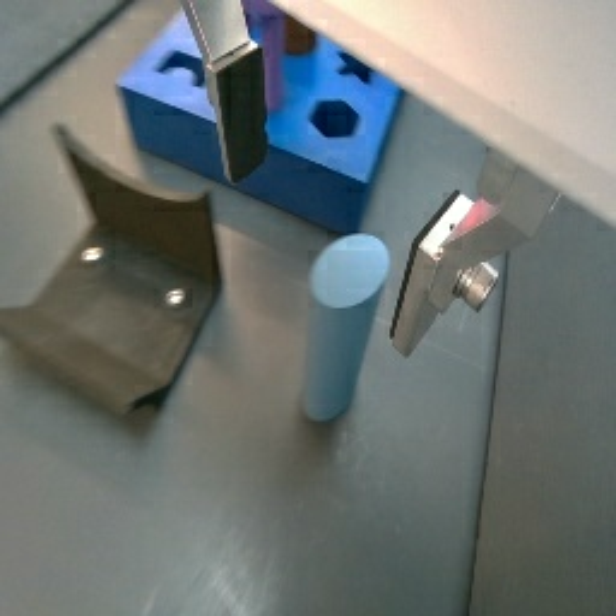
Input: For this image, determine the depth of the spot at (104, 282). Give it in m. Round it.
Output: 0.28m.
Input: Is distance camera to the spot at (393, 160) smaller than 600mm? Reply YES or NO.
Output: YES.
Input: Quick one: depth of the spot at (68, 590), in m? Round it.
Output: 0.20m.
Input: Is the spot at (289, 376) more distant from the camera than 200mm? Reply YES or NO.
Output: YES.
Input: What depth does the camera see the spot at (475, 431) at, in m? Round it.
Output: 0.25m.
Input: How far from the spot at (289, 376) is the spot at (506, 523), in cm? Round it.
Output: 15cm.
